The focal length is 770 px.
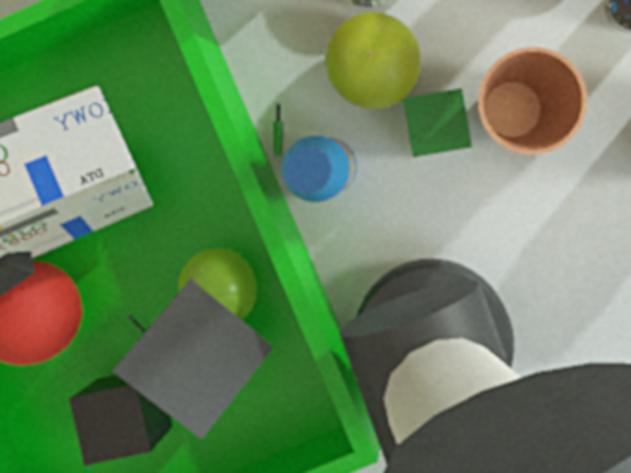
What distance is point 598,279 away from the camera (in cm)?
60.2

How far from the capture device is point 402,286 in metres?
0.588

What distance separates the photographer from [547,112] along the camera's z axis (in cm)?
56.7

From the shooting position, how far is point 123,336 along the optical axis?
2.149 ft

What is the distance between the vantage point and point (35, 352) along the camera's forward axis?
0.597 meters

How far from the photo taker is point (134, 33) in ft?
2.055

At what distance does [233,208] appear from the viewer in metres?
0.631

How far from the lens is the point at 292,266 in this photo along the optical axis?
0.557m
